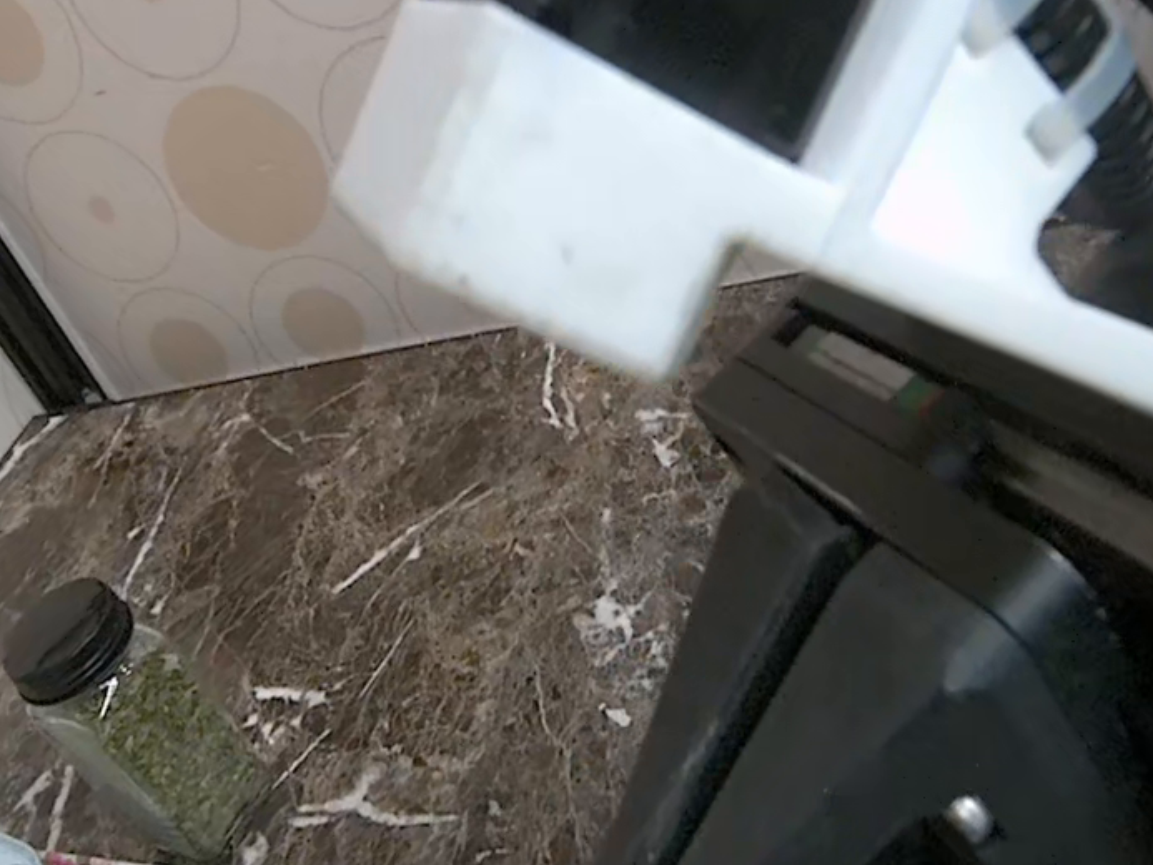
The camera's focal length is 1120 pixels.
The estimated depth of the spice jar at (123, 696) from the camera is 39 centimeters.
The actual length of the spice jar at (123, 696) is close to 11 centimeters.
